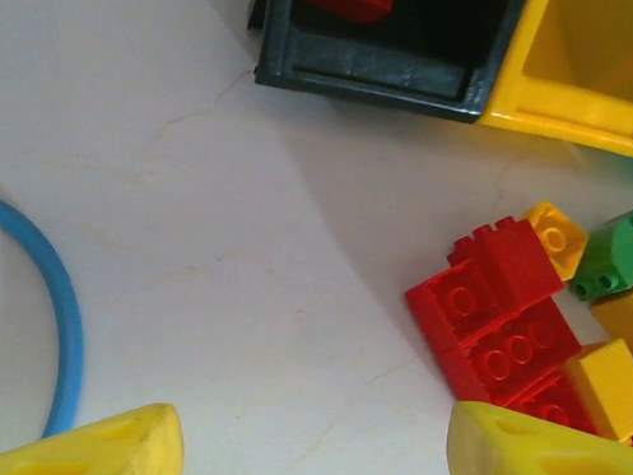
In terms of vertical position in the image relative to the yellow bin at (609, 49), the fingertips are further down.
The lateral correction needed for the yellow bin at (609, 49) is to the right.
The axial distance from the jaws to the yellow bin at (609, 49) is 273mm.
